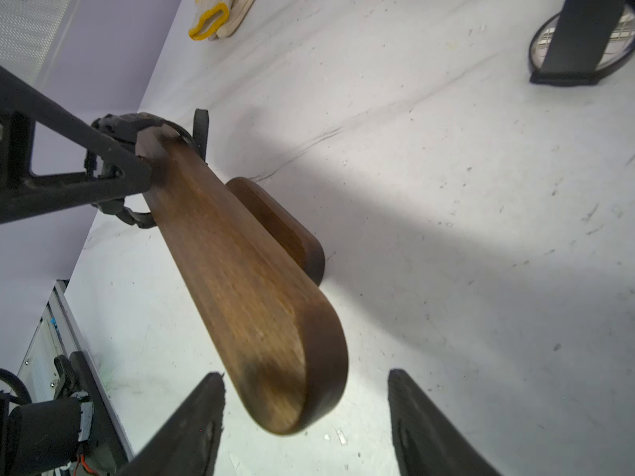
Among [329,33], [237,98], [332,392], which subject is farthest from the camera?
[237,98]

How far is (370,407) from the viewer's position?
0.502ft

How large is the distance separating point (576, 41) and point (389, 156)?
95mm

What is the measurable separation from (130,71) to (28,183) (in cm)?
49.2

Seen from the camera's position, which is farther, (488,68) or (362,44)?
(362,44)

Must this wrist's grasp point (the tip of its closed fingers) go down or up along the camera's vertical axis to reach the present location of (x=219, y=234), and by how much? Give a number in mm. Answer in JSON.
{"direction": "up", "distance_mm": 50}

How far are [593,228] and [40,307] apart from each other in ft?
2.460

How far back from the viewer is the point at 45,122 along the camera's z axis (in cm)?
11.2

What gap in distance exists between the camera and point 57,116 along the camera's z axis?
114 mm

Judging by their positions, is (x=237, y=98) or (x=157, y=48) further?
(x=157, y=48)

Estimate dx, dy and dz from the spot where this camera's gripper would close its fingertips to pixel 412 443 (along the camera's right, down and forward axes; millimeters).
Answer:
(32, 7, -15)

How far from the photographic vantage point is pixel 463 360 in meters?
0.136

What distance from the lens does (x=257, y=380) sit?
0.311 feet

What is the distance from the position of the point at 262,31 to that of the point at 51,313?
1.883 ft

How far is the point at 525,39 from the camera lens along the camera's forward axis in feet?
0.508

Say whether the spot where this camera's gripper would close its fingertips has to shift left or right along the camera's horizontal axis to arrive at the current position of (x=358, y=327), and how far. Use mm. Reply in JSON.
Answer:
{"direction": "right", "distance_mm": 30}

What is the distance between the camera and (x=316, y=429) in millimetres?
165

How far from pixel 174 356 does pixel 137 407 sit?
0.071 metres

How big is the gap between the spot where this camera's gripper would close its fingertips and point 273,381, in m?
0.012

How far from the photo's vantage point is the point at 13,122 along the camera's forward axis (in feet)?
0.354

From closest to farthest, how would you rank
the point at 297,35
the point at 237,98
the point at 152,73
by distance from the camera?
the point at 297,35
the point at 237,98
the point at 152,73

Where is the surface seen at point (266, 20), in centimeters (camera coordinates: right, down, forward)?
(-5.9, -23.5, 30.2)

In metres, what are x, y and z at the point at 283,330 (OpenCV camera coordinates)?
(-0.011, 0.028, 0.089)

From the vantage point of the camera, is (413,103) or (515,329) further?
(413,103)

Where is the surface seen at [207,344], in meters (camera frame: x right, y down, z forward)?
(-0.097, 0.087, 0.231)

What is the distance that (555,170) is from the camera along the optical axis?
0.135 m
